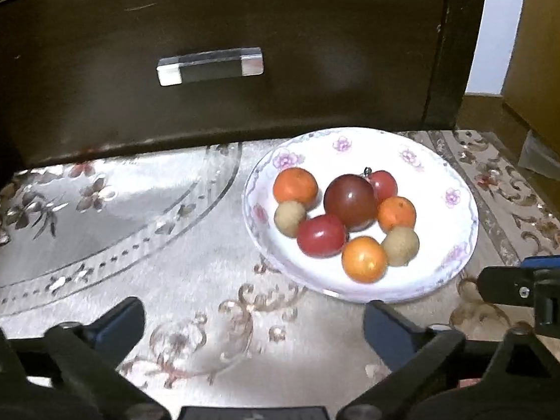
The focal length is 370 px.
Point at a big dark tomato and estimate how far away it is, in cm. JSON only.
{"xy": [350, 196], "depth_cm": 26.1}
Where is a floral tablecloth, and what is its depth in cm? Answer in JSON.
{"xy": [130, 220], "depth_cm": 31.0}
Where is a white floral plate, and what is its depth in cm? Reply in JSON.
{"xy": [441, 191], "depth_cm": 28.3}
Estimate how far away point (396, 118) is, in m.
0.370
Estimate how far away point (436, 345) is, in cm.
8.3
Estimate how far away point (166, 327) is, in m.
0.240
